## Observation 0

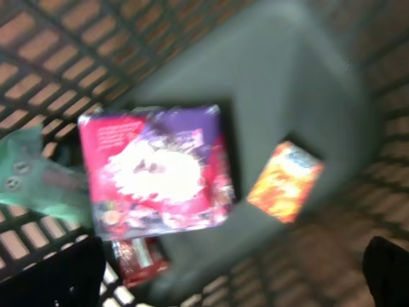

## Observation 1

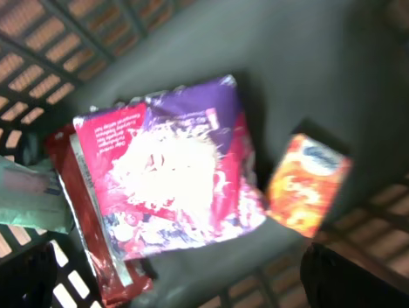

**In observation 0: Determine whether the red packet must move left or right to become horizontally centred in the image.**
Right.

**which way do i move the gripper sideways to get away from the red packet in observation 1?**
Right.

